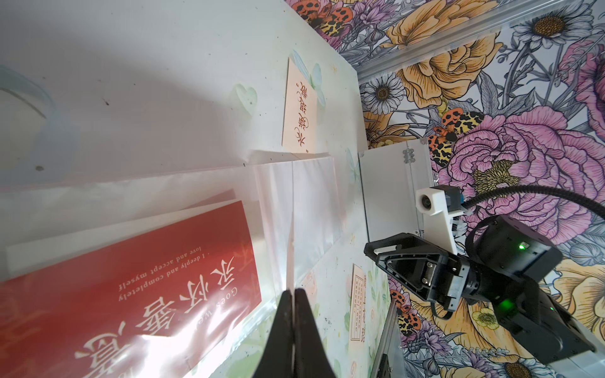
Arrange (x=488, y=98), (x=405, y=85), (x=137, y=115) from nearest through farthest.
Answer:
(x=137, y=115) → (x=488, y=98) → (x=405, y=85)

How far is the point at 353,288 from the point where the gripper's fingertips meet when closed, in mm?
390

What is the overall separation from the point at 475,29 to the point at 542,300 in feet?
1.882

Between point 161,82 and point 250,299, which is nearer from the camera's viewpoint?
point 161,82

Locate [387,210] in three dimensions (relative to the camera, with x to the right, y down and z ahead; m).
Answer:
(0.229, 0.064, 0.532)

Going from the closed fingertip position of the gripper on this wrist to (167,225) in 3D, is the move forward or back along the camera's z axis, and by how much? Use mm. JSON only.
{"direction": "forward", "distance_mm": 46}

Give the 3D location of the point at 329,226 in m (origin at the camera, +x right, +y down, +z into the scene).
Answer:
(0.054, 0.067, 0.348)

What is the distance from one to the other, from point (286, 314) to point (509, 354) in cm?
87.0

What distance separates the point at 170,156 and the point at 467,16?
2.302 feet

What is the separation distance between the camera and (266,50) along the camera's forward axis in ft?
0.934

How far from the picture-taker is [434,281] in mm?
275

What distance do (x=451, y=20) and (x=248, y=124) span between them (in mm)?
592

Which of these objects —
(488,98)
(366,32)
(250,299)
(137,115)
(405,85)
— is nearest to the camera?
(137,115)

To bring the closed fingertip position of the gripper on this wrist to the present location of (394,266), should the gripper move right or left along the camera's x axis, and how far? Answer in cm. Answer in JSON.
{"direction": "right", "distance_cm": 13.5}

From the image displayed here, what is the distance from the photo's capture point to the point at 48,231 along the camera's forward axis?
0.102m

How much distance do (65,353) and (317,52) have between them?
48.5 centimetres

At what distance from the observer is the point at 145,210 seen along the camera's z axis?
133mm

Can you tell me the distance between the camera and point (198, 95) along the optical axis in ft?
0.635

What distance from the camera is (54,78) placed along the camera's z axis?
0.390ft

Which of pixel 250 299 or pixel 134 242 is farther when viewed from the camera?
pixel 250 299

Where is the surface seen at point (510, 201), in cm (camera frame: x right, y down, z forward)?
(54.7, 4.4, 54.0)

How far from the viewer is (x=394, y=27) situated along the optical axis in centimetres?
49.5

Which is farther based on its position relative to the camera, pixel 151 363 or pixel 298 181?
pixel 298 181

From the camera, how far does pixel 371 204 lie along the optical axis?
21.82 inches

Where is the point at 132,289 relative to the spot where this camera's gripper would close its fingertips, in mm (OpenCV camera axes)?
(-94, 7, 26)

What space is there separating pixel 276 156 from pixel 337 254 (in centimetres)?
22.1

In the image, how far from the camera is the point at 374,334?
20.46 inches
